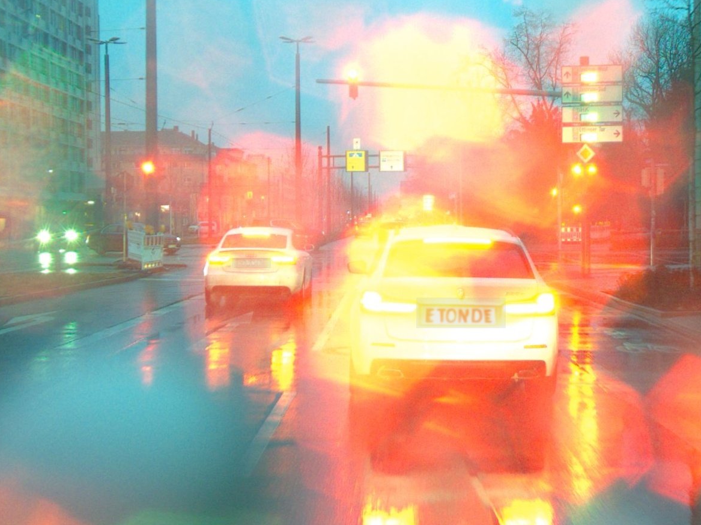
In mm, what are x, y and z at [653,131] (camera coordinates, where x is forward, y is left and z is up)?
(27607, -8843, 3655)

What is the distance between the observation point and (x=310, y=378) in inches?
296

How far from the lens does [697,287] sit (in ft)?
57.7

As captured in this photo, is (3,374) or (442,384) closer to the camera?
(442,384)

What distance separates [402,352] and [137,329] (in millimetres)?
7519

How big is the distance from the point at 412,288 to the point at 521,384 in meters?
1.11

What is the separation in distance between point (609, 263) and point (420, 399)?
70.2 inches

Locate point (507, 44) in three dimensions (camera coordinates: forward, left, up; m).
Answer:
(28.20, -4.64, 6.13)

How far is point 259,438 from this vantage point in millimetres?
7373

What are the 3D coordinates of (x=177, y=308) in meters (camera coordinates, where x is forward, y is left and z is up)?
(17.42, 3.04, -0.77)

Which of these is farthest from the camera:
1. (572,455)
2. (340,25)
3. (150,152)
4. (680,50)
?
(340,25)

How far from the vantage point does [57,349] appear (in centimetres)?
1197

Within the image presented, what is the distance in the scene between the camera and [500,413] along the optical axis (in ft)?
24.6

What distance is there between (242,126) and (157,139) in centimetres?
3054

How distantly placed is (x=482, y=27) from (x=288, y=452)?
22637 millimetres

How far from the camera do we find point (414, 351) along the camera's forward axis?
7.52m

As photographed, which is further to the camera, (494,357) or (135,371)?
(135,371)

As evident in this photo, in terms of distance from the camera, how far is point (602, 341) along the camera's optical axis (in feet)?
24.7

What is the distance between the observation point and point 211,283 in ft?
57.4

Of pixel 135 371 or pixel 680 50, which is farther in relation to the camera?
pixel 680 50

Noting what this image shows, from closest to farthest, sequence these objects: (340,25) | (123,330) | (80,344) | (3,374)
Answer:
(3,374) < (80,344) < (123,330) < (340,25)

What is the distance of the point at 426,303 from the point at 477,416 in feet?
3.01

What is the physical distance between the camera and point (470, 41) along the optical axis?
28.3 metres
